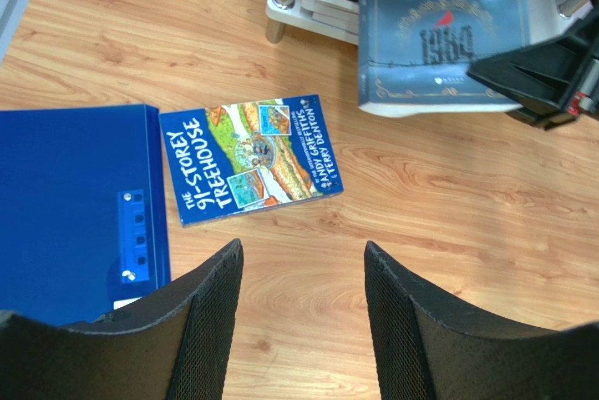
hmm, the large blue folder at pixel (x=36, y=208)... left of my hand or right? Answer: Left
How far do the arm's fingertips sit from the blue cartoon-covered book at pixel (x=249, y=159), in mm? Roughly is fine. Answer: 294 millimeters
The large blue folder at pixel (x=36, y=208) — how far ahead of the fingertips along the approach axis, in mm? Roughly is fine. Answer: 150 millimeters
